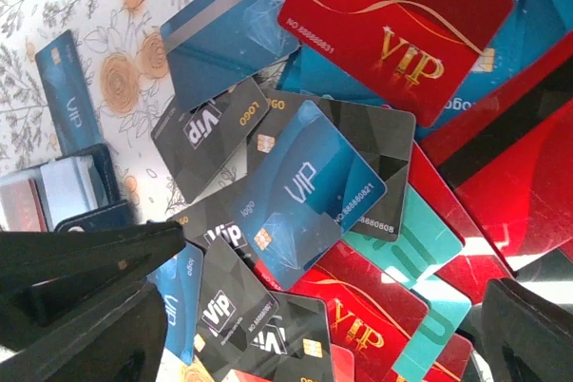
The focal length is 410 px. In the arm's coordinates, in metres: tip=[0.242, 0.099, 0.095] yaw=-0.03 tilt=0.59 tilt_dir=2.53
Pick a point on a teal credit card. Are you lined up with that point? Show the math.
Teal credit card: at (410, 257)
Where the gripper would land: (425, 218)
Error right in the picture ≈ -0.006 m
Error up in the picture ≈ -0.018 m
Picture right, in the arm's axes = (cos(yaw), sin(yaw)) = (cos(-0.03), sin(-0.03)) = (1.000, -0.030)
Picture up, in the arm's axes = (-sin(yaw), cos(yaw)) = (0.030, 1.000)
Move = error right × picture right + error up × picture up = -0.006 × (1.000, -0.030) + (-0.018) × (0.030, 1.000) = (-0.007, -0.018) m
Goal = tip + move = (0.242, 0.099) + (-0.007, -0.018) = (0.235, 0.081) m
Distance to move = √((-0.007)² + (-0.018)²) = 0.019 m
Lined up (within 0.02 m)? 0.019 < 0.02, so yes
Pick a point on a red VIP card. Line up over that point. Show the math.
Red VIP card: at (405, 32)
Where the gripper would land: (425, 218)
Error right in the picture ≈ -0.009 m
Error up in the picture ≈ 0.073 m
Picture right, in the arm's axes = (cos(yaw), sin(yaw)) = (cos(-0.03), sin(-0.03)) = (1.000, -0.030)
Picture up, in the arm's axes = (-sin(yaw), cos(yaw)) = (0.030, 1.000)
Move = error right × picture right + error up × picture up = -0.009 × (1.000, -0.030) + 0.073 × (0.030, 1.000) = (-0.007, 0.073) m
Goal = tip + move = (0.242, 0.099) + (-0.007, 0.073) = (0.235, 0.172) m
Distance to move = √((-0.007)² + 0.073²) = 0.073 m
Lined up before the move (within 0.02 m)? 0.073 ≥ 0.02, so no
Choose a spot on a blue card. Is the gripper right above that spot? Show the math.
Blue card: at (313, 189)
Where the gripper would land: (425, 218)
Error right in the picture ≈ -0.052 m
Error up in the picture ≈ 0.006 m
Picture right, in the arm's axes = (cos(yaw), sin(yaw)) = (cos(-0.03), sin(-0.03)) = (1.000, -0.030)
Picture up, in the arm's axes = (-sin(yaw), cos(yaw)) = (0.030, 1.000)
Move = error right × picture right + error up × picture up = -0.052 × (1.000, -0.030) + 0.006 × (0.030, 1.000) = (-0.052, 0.008) m
Goal = tip + move = (0.242, 0.099) + (-0.052, 0.008) = (0.190, 0.107) m
Distance to move = √((-0.052)² + 0.008²) = 0.053 m
Lined up (within 0.02 m)? 0.053 ≥ 0.02, so no
